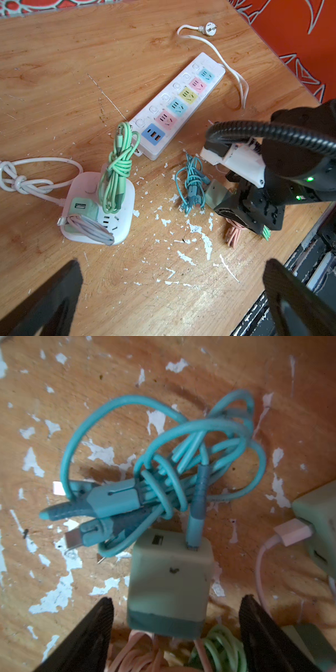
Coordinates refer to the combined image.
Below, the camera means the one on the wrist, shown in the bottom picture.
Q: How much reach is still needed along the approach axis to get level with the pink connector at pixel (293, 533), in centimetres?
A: 1.5 cm
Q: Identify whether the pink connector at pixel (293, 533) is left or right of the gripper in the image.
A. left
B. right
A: B
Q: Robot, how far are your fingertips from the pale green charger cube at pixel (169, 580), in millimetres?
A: 14 mm
